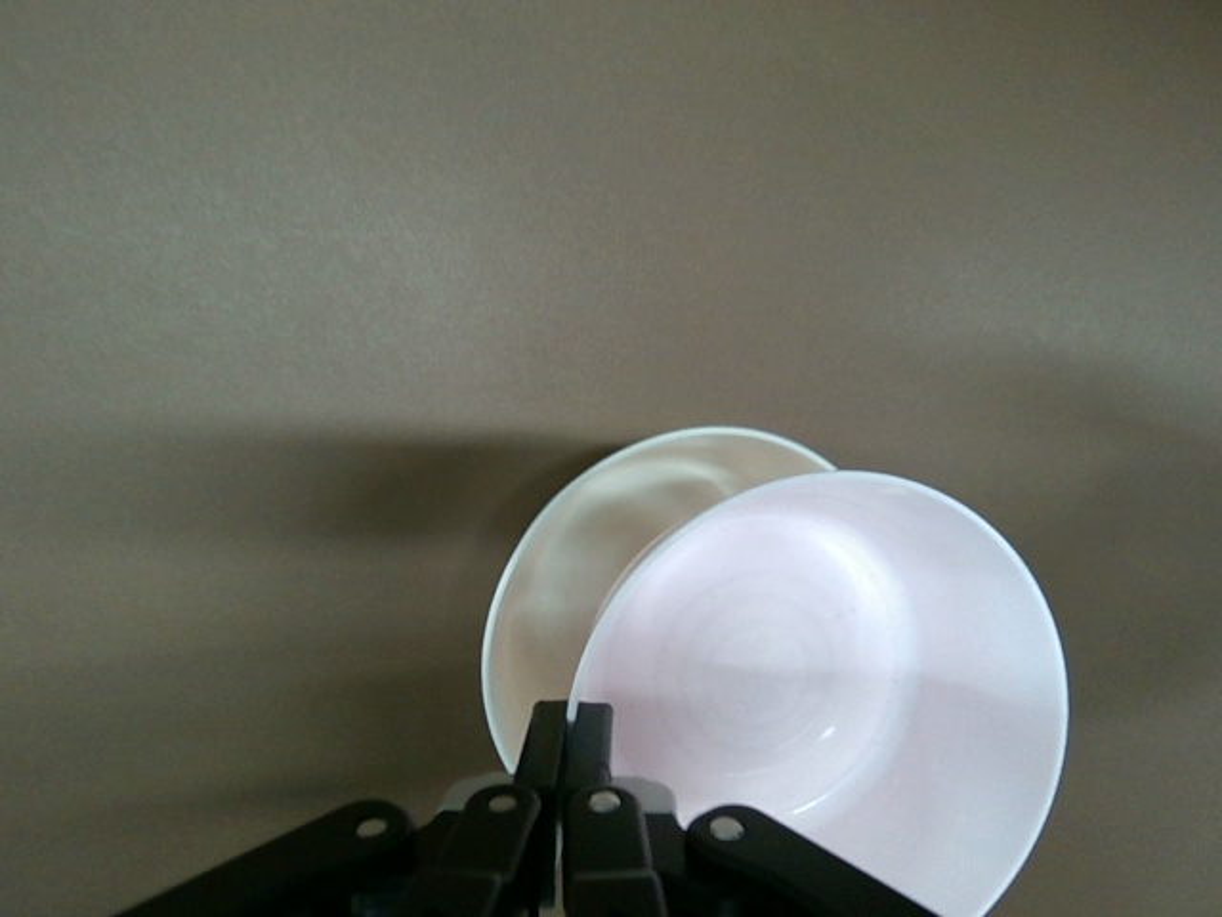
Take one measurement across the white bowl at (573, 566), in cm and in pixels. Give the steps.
Real size: about 11.0 cm
Edges: (482, 681), (747, 431)
Size in the image = sqrt((747 - 482)^2 + (681 - 431)^2) = 364 px
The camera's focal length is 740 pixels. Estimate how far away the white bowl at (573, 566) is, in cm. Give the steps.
Depth = focal length * real size / size in the image = 740 * 11.0 / 364 = 22.4 cm
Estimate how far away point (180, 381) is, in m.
0.194
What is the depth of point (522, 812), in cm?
11.5
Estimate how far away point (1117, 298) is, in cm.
27.6
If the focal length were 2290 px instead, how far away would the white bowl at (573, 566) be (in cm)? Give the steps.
Depth = focal length * real size / size in the image = 2290 * 11.0 / 364 = 69.2 cm
